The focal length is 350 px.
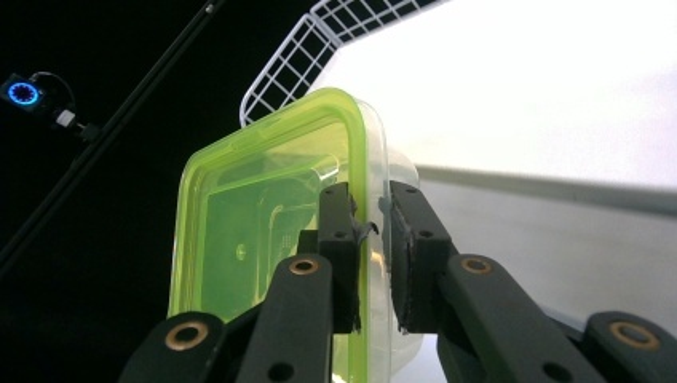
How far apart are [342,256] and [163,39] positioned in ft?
3.977

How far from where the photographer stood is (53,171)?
97.1 centimetres

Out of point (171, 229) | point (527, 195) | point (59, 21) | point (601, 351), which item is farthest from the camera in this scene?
point (171, 229)

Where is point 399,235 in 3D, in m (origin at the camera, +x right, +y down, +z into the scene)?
(0.015, 0.011, 0.086)

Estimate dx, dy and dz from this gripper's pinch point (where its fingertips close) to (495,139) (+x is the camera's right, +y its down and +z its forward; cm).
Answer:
(5.7, -2.8, 3.2)

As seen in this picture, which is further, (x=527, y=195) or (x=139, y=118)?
(x=139, y=118)

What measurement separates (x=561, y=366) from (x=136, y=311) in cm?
135.1

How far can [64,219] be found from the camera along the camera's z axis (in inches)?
38.99

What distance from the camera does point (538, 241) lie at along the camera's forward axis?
0.299m

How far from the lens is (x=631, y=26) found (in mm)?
128

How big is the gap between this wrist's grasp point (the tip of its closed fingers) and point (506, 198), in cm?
28.4

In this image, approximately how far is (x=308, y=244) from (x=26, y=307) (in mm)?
1291

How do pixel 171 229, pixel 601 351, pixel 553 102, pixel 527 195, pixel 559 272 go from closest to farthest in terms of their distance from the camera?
pixel 601 351
pixel 553 102
pixel 559 272
pixel 527 195
pixel 171 229

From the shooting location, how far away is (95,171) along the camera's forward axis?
3.308ft

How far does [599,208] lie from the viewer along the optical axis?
0.278 metres

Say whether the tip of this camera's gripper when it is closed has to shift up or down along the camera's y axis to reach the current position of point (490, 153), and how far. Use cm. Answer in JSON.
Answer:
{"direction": "up", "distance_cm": 2.2}

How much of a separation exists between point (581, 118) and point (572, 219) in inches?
8.18

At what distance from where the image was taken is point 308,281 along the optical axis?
69 mm

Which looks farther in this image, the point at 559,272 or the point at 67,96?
the point at 67,96

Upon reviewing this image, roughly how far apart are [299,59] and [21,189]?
938mm

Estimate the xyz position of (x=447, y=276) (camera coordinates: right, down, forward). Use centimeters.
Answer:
(2.3, 1.8, 7.2)

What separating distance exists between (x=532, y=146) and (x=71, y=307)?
4.324 feet

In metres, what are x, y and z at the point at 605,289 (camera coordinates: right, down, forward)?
(0.192, 0.071, 0.246)

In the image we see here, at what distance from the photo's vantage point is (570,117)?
0.409 ft

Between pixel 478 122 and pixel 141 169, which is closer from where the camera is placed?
pixel 478 122

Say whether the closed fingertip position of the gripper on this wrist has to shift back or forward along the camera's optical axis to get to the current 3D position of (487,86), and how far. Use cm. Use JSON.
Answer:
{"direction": "forward", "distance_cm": 5.6}

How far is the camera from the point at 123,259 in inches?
43.18
